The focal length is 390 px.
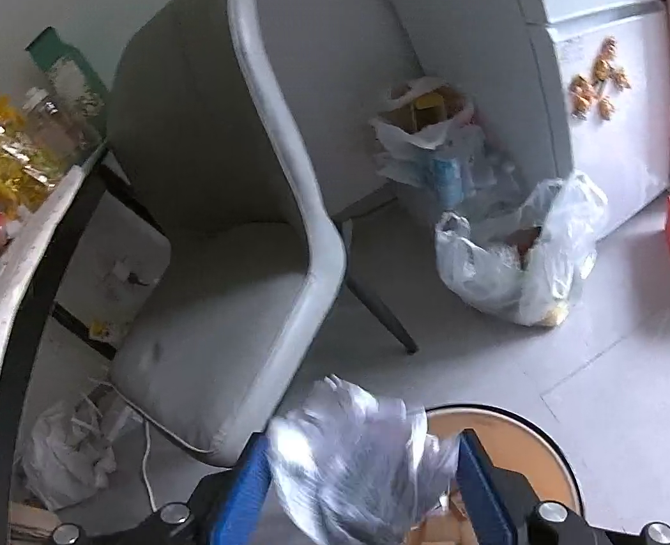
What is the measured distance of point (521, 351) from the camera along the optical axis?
764 millimetres

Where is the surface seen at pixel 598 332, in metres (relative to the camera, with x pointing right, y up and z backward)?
(0.568, -0.110, -0.703)

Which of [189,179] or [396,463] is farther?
[189,179]

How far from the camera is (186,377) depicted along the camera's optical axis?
52.7cm

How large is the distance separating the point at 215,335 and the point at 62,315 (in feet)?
2.79

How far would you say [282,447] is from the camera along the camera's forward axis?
111 millimetres

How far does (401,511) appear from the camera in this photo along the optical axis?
100 mm

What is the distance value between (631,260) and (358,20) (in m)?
0.92

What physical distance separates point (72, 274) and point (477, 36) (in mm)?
1280

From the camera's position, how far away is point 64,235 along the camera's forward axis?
528 millimetres

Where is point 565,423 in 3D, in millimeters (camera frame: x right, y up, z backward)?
(445, -277, -621)

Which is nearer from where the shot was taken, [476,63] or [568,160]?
[568,160]

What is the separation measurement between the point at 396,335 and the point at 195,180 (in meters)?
0.53

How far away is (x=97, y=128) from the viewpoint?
0.74 meters

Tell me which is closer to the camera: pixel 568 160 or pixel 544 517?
pixel 544 517

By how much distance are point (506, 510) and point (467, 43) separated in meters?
0.90

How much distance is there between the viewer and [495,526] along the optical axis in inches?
2.72

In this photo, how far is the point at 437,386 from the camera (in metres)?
0.81

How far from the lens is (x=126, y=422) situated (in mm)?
1202

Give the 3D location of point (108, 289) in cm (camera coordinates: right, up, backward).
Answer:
(-74.2, -2.9, -113.4)

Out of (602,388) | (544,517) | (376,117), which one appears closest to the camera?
(544,517)

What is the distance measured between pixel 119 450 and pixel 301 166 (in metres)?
1.26

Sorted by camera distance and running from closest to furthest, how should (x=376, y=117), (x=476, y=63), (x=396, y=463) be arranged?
(x=396, y=463) → (x=476, y=63) → (x=376, y=117)
